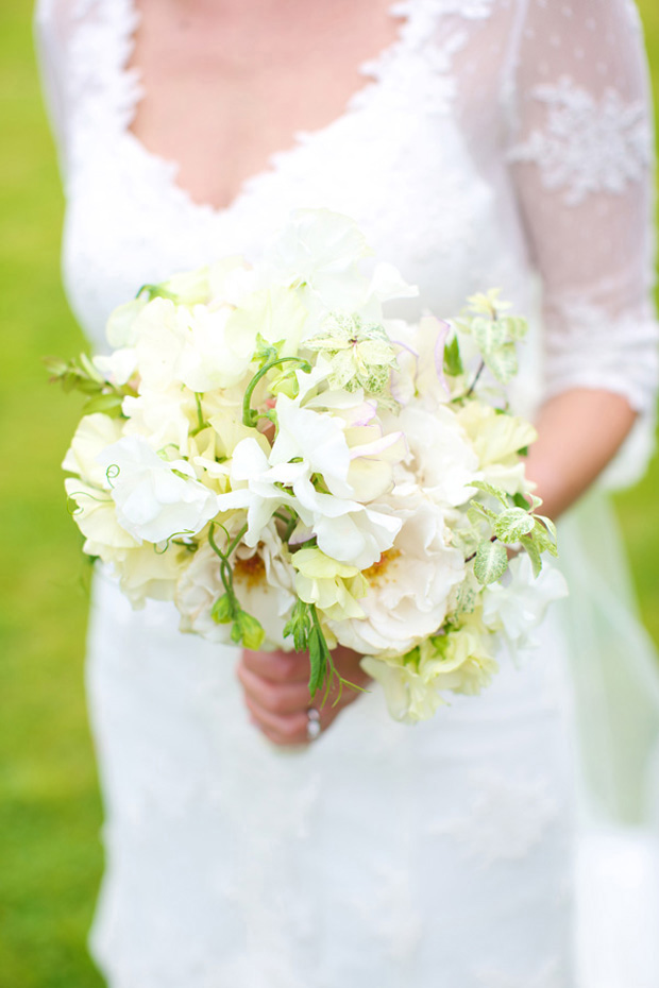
What is the longest dimension of the white flower located at <311, 507>? Answer: About 7.8 centimetres.
If you stretched a string from the cream flower located at <406, 588> straight to the bouquet located at <318, 464>, how long would it be? Answer: About 8.8 centimetres.
Planning a pinch grasp on the bouquet: how wide is it? Answer: About 24.7 centimetres.
I'm curious how long the cream flower located at <406, 588> is. Answer: About 7.4 centimetres.
